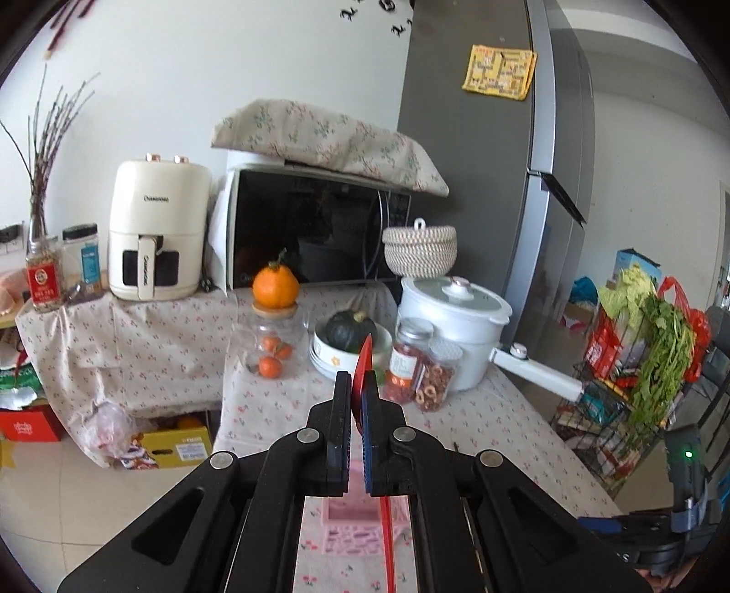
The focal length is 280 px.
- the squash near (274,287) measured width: 77 mm
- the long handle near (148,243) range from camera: 387 mm
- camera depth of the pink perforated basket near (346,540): 195 mm
